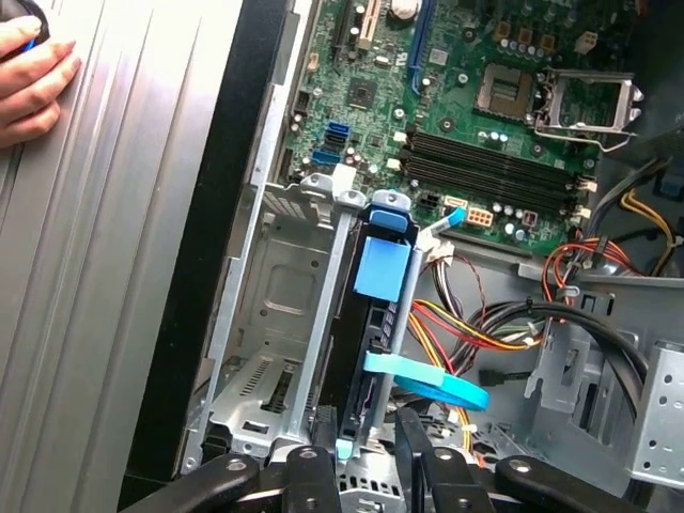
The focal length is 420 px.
which one closer to camera, the disk at (379, 321) or the spot at (79, 114)? Tell me briefly.
That's the disk at (379, 321).

From the disk at (379, 321), how far is the spot at (79, 114) in cm? Tell me briefly.
That's roughly 31.4 centimetres.

Tell me the distance between the camera and the spot at (37, 140). Use cm. Tell me briefly.
It's roughly 34.3 centimetres from the lens.

Is the spot at (656, 476) farther from the camera than the spot at (407, 177)?
No

From the viewpoint of this shot, is the spot at (425, 91) under 20 centimetres away?
No

